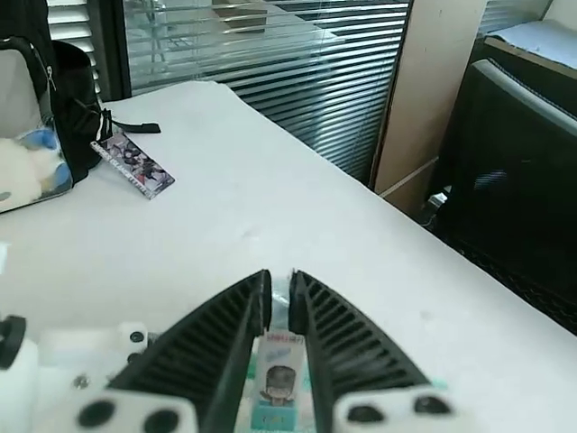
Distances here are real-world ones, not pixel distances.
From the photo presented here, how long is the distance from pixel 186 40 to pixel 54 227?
452 mm

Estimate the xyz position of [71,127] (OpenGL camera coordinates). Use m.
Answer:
(-0.259, 0.102, -0.465)

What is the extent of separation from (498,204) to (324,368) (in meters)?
0.652

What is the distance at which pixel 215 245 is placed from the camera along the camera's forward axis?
471mm

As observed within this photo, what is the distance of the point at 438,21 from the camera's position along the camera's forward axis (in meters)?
1.128

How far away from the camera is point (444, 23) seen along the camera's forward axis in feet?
3.792

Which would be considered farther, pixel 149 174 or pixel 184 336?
pixel 149 174

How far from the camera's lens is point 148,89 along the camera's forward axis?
73.6 cm

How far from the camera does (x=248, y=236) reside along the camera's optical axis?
0.492 metres

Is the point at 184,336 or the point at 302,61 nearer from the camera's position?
the point at 184,336

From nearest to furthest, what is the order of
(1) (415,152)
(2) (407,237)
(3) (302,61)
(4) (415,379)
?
1. (4) (415,379)
2. (2) (407,237)
3. (3) (302,61)
4. (1) (415,152)

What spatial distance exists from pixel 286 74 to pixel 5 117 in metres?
0.666

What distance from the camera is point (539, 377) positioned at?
428mm

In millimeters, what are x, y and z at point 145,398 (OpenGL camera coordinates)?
(-29, -34, -76)

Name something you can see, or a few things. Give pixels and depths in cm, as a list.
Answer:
- black bag (68, 99): 45.3 cm
- printed card (135, 164): 51.3 cm
- white plush toy (22, 176): 42.9 cm

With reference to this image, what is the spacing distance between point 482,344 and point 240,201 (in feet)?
1.093

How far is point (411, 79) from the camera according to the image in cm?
120.4

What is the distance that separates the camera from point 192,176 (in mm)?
554
